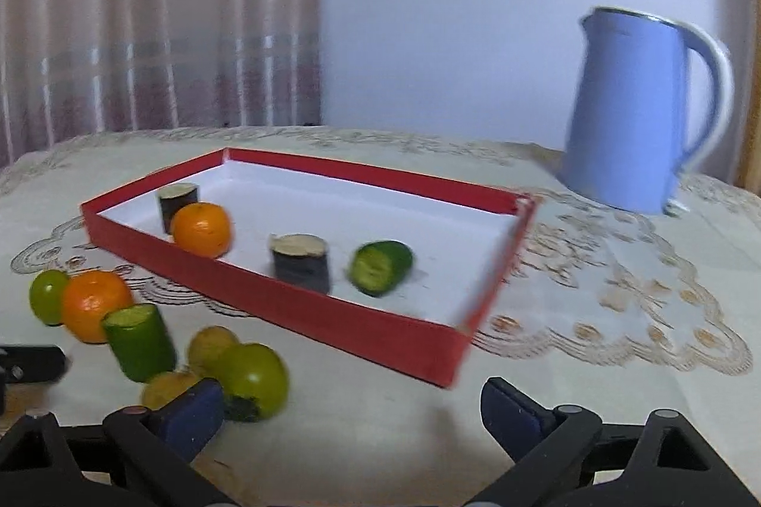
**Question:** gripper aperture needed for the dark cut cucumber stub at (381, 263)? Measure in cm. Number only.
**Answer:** 3.8

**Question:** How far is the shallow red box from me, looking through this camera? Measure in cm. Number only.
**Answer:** 34.4

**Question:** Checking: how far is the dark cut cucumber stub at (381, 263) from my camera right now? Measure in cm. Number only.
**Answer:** 25.9

